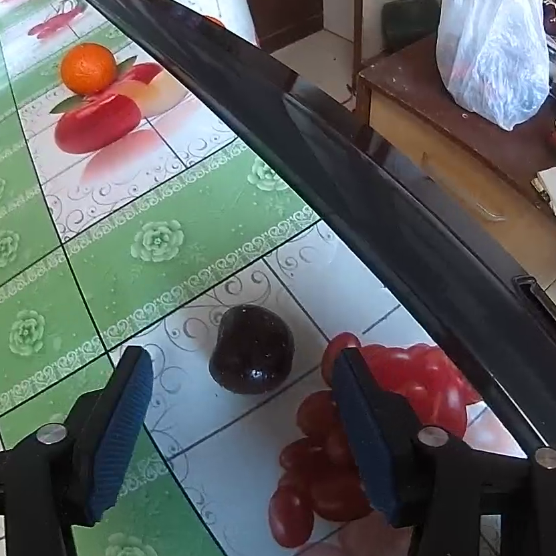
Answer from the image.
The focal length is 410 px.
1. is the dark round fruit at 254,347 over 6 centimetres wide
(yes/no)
No.
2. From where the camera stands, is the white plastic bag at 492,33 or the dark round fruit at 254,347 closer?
The dark round fruit.
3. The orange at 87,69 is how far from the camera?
Roughly 8.5 inches.
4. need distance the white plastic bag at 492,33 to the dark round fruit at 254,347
Roughly 31.0 inches.
